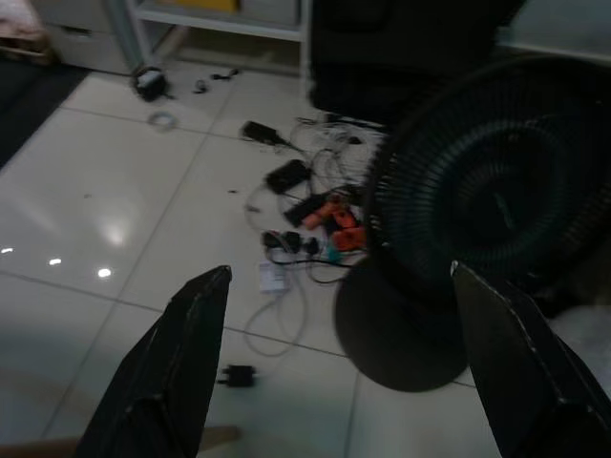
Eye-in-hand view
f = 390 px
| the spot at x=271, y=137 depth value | 114.9 cm |
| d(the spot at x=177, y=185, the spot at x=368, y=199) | 74.1 cm |
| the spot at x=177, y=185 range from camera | 106.5 cm |
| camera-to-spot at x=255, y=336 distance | 85.6 cm |
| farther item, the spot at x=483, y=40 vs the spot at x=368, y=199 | the spot at x=483, y=40 |
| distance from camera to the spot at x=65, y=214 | 100.7 cm |
